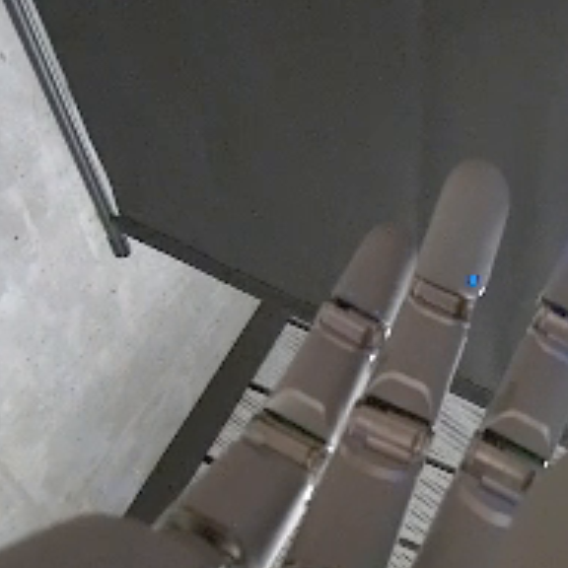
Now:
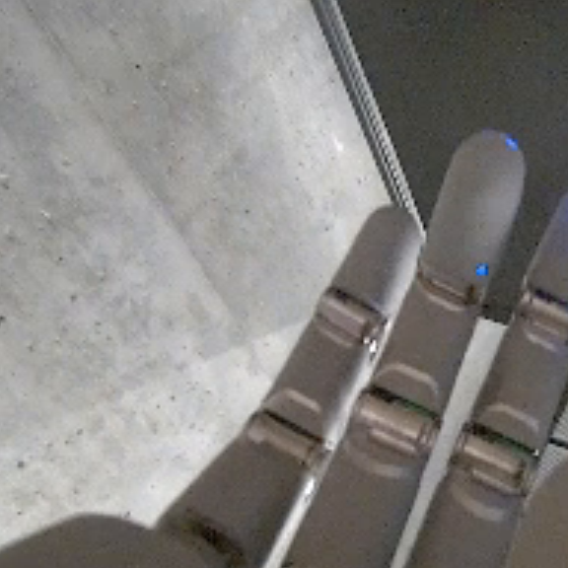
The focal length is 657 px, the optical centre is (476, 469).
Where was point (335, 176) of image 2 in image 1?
out of view
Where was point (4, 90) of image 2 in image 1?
out of view
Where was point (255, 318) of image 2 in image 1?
out of view
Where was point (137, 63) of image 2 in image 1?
out of view
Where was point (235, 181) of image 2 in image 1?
out of view
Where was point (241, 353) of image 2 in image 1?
out of view
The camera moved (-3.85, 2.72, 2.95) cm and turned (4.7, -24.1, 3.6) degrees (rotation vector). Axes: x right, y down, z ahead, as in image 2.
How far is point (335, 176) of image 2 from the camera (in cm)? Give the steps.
Same point in image 1: out of view, so can't triangulate
Depth ≈ 81.2 cm
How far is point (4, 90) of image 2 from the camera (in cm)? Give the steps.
Same point in image 1: out of view, so can't triangulate
Depth ≈ 49.5 cm
